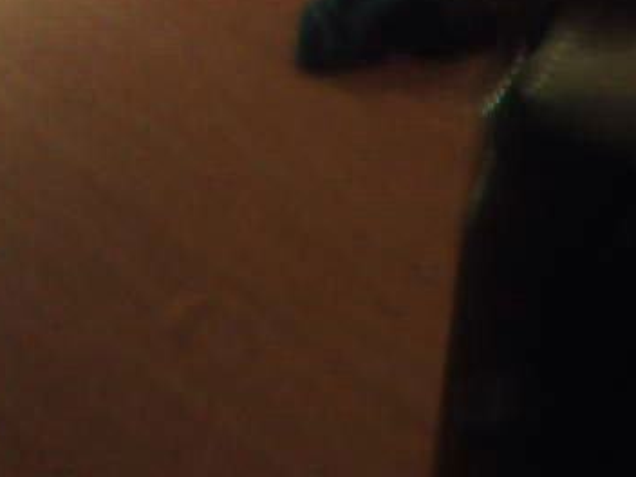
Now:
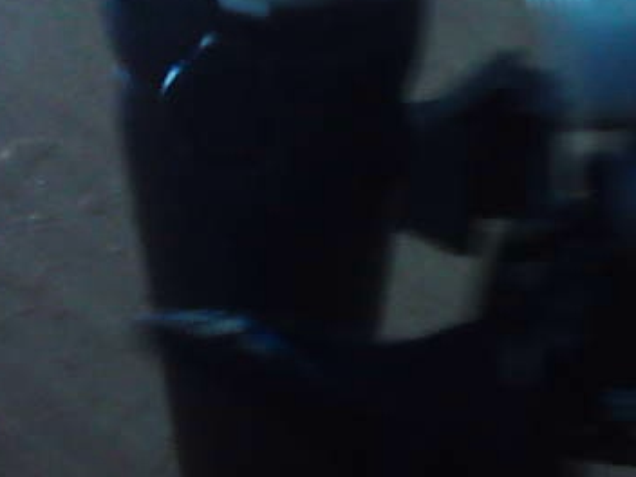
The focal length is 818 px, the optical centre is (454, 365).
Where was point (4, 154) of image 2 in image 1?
[176, 307]
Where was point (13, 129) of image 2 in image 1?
[182, 286]
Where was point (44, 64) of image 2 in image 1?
[204, 233]
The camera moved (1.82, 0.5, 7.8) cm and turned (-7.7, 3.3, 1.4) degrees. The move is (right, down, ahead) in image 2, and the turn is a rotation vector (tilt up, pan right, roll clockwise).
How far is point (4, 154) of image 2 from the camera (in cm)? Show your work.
In image 1: (176, 307)
Lens distortion: small
Corrected for the turn = (176, 307) rotated by (7.7, -3.3, -1.4) degrees = (114, 200)
Parallax in x = 114 - 4 = 110 px
Pixels from centre = 114 - 454 = -340 px
Depth = (focal length * move right - pixels from centre * move ahead) / parallax = (818 * 1.82 - (-340) * 7.8) / 110 = (1488.76 - (-2652)) / 110 = 4140.76 / 110 = 37.6 cm
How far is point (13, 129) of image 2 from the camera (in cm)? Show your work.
In image 1: (182, 286)
Lens distortion: small
Corrected for the turn = (182, 286) rotated by (7.7, -3.3, -1.4) degrees = (118, 178)
Parallax in x = 118 - 13 = 105 px
Pixels from centre = 118 - 454 = -336 px
Depth = (focal length * move right - pixels from centre * move ahead) / parallax = (818 * 1.82 - (-336) * 7.8) / 105 = (1488.76 - (-2620.8)) / 105 = 4109.56 / 105 = 39.1 cm
